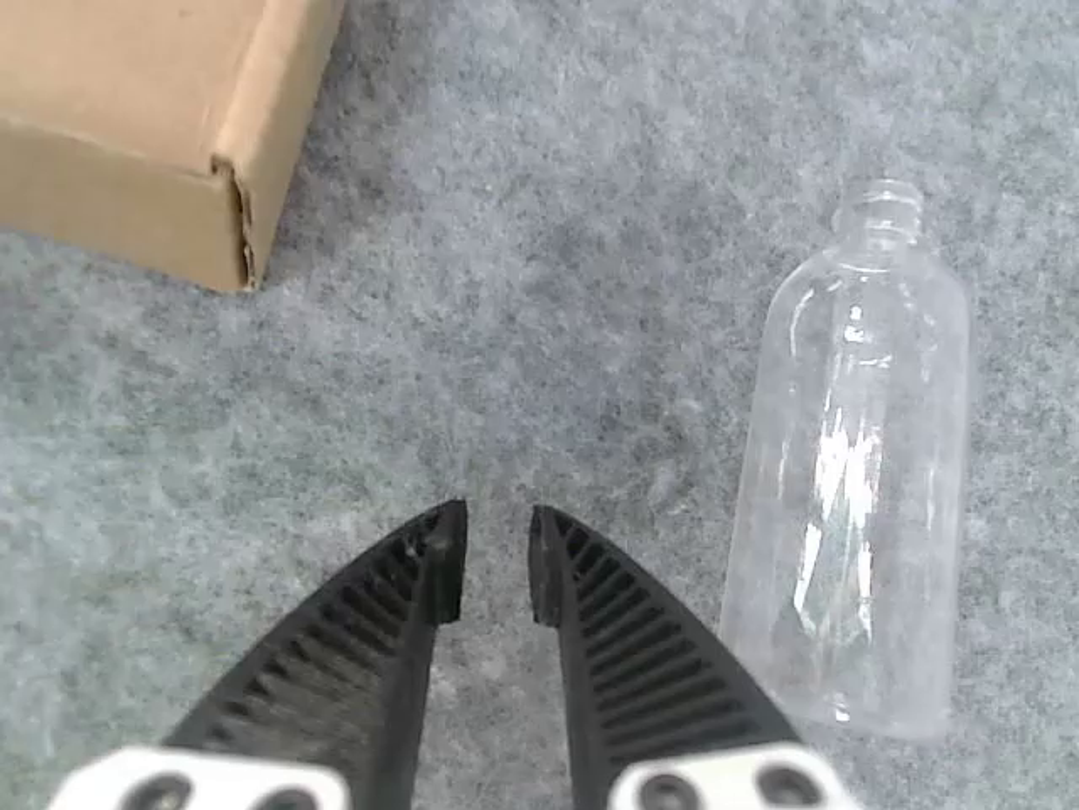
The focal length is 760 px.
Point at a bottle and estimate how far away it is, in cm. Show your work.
Pixel: (837, 616)
Edge pixels: (831, 721), (866, 182)
Apparent span = √((866 - 831)² + (721 - 182)²) = 540 px
Actual span ≈ 13.2 cm
Depth = focal length · actual span / apparent span = 760 · 13.2 / 540 = 18.6 cm
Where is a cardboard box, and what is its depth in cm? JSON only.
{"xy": [155, 117], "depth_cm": 9.9}
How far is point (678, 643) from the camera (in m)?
0.099
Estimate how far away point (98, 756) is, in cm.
12.6
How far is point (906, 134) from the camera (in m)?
0.206
